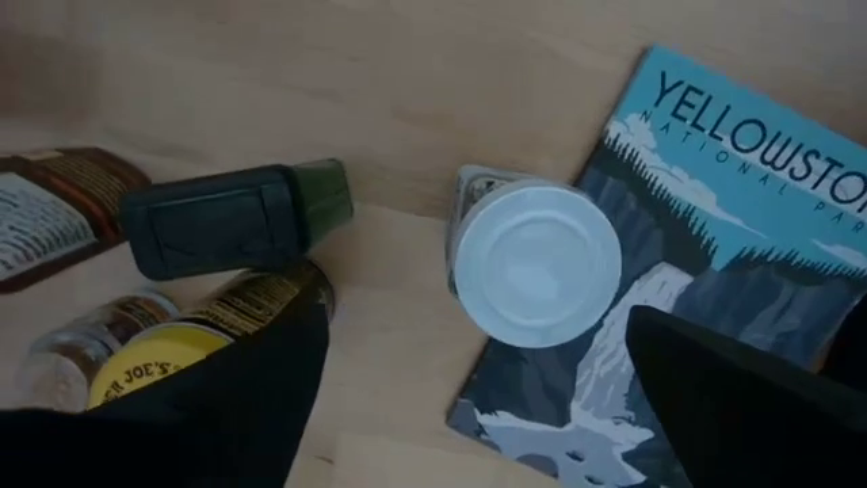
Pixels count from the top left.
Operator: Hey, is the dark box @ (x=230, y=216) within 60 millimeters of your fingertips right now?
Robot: No.
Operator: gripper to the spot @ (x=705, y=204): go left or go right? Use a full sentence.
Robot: Relative to the end effector, the spot @ (x=705, y=204) falls on the right.
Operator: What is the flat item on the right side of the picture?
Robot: A Yellowstone National Park publication.
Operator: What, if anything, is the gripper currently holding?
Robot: Nothing; the gripper is empty.
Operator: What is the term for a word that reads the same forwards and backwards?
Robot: A palindrome.
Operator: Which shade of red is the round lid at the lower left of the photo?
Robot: That lid is yellow, not red.
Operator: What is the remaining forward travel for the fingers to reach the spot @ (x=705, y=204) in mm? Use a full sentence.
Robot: Counting only the direction the gripper points, the spot @ (x=705, y=204) is ahead of the jaw tips by 119 millimeters.
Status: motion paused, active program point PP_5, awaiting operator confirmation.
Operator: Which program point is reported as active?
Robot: The active program point is PP_5.
